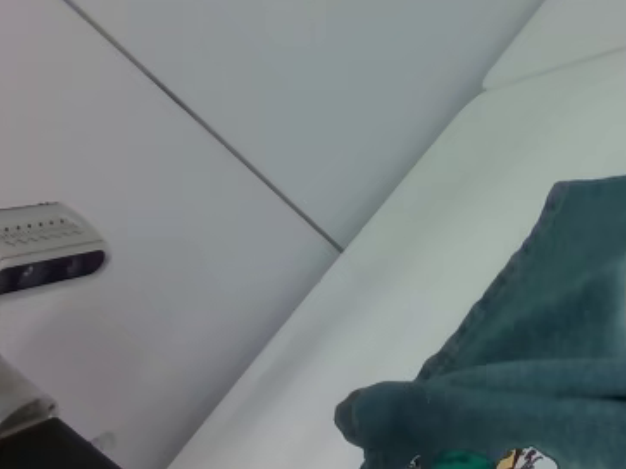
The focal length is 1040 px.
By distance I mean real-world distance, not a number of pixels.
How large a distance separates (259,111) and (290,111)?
0.089 ft

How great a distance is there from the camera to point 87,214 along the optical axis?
83.9cm

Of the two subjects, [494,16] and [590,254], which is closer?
[590,254]

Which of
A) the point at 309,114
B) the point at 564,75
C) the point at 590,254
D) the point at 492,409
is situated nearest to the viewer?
the point at 492,409

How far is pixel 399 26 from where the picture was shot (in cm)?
92.0

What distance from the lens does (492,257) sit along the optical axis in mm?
646

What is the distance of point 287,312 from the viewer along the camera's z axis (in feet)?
2.96

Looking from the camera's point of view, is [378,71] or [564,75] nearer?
[564,75]

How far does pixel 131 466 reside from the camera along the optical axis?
87.0 cm

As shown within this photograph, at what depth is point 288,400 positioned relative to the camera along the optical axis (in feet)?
2.49

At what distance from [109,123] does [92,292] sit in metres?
0.13

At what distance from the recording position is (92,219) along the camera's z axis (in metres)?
0.84

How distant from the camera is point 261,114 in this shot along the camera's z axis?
2.899 feet

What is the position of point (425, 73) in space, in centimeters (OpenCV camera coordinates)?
(10.0, -14.5, 93.0)

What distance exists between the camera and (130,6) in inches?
32.93

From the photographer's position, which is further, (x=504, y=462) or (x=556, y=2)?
(x=556, y=2)

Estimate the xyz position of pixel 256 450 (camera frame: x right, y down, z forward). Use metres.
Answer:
(-0.038, 0.149, 0.738)

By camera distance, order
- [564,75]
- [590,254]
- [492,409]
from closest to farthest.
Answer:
[492,409]
[590,254]
[564,75]

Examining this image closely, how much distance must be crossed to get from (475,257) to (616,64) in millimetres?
176

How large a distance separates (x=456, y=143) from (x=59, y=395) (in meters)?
0.38

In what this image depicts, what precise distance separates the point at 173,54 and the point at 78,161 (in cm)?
11.3

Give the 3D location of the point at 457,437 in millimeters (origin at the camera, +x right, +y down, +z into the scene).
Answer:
(67, 93, 483)

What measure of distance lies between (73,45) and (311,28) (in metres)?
0.20
